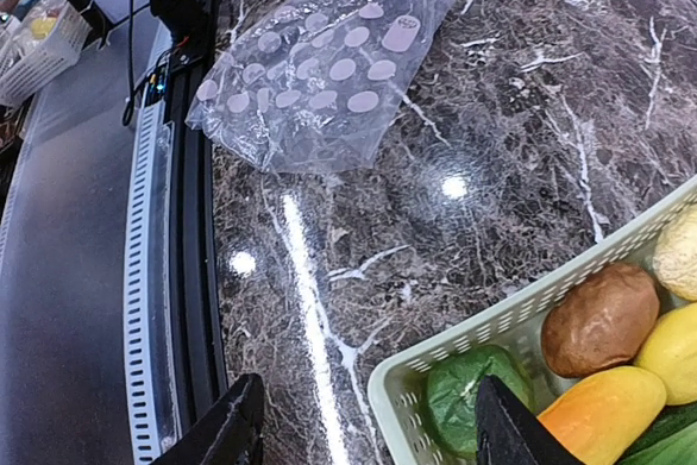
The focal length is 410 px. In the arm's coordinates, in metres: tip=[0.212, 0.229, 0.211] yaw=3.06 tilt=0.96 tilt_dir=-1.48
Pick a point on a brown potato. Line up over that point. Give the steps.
Brown potato: at (597, 331)
Spot straight below the gripper: (431, 392)
Offset right in the image ≈ 0.103 m
Offset up in the image ≈ 0.026 m
Image right, in the arm's axes = (cos(yaw), sin(yaw)) = (cos(3.06), sin(3.06)) = (-0.997, 0.082)
Image up, in the arm's axes = (-sin(yaw), cos(yaw)) = (-0.082, -0.997)
Move = offset right · image right + offset up · image up = 0.103 · (-0.997, 0.082) + 0.026 · (-0.082, -0.997) = (-0.105, -0.017) m
Target = tip + move = (0.212, 0.229) + (-0.105, -0.017) = (0.107, 0.212) m
Length of the move = √((-0.105)² + (-0.017)²) = 0.106 m
Lined up before moving (within 0.02 m)? 0.106 ≥ 0.02, so no
